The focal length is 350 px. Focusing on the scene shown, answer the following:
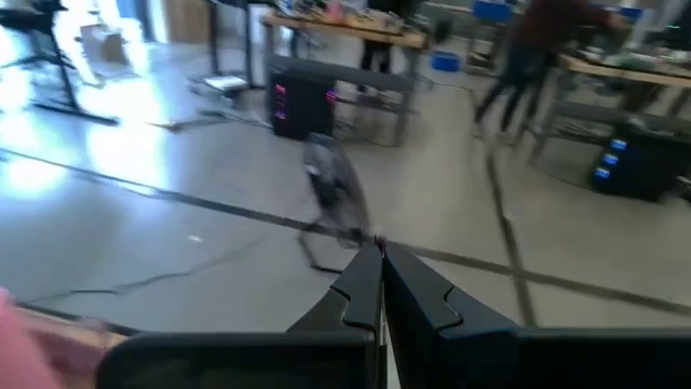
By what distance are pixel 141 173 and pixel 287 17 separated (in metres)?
1.534

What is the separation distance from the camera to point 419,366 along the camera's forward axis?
6.8cm

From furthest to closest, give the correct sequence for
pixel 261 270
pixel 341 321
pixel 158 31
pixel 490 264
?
pixel 158 31 → pixel 490 264 → pixel 261 270 → pixel 341 321

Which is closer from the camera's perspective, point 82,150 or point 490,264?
point 490,264

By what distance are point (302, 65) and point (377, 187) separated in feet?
3.802

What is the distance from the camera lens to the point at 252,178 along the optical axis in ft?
7.412

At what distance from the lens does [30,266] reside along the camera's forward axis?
147.2cm

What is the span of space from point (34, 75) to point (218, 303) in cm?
319.6

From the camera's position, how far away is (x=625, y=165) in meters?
2.601

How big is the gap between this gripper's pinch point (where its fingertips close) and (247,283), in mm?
1538

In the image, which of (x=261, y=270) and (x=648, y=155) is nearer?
(x=261, y=270)

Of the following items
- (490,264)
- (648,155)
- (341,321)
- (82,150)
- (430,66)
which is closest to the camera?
(341,321)

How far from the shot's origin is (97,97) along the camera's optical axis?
120.85 inches

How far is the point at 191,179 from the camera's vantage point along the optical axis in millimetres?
2164

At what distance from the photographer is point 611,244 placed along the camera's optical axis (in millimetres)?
2152

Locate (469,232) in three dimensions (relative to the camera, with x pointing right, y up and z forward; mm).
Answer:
(693, -225, 2067)

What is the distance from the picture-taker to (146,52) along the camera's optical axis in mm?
4386

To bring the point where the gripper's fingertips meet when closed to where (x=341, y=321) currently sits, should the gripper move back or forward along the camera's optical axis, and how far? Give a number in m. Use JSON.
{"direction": "back", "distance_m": 0.050}

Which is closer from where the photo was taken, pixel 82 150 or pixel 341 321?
pixel 341 321

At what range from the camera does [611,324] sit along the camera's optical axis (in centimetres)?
160.0

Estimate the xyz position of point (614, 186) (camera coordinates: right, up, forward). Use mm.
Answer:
(2047, 64, 2699)

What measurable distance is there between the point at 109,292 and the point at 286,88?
1830mm

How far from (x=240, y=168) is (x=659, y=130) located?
9.904 ft

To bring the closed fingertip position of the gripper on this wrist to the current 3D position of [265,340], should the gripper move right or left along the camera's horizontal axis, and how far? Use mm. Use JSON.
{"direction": "left", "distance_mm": 19}

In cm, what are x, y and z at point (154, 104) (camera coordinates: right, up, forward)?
(-176.1, 80.7, 310.2)

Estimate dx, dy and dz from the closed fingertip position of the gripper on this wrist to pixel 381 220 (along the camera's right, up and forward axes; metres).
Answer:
(0.163, -0.135, 1.937)

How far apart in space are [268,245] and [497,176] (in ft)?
6.184
